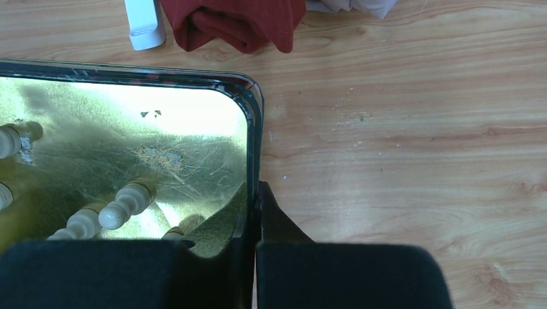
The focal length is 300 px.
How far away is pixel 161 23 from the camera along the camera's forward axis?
0.303 metres

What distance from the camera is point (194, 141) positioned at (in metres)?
0.143

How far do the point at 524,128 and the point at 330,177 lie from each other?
0.189m

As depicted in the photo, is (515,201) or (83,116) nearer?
(83,116)

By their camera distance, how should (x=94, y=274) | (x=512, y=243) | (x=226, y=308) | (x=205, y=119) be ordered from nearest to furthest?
(x=94, y=274) → (x=226, y=308) → (x=205, y=119) → (x=512, y=243)

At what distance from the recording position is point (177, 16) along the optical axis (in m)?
0.269

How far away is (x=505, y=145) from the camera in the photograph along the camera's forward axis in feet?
0.955

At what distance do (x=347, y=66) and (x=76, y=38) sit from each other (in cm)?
29.1

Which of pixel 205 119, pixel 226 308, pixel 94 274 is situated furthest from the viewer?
pixel 205 119

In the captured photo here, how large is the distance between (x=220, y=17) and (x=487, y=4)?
0.852ft

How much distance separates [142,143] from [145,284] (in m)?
0.126

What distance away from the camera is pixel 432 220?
0.293 m

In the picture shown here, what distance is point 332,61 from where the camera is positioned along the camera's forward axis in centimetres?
30.3

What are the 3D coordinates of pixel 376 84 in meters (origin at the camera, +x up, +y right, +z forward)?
(0.069, 0.102, 0.300)

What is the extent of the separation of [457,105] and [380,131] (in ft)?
0.255

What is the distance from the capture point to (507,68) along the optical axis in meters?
0.293

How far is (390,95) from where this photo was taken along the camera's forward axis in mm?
299

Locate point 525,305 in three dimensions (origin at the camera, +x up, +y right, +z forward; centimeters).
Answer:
(-14.0, 23.3, 28.5)

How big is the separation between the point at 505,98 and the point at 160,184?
321mm

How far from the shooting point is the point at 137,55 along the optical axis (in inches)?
12.38

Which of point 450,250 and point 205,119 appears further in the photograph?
point 450,250

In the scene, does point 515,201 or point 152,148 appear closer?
point 152,148

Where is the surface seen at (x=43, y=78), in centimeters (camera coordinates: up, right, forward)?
(3.5, -10.5, 13.4)
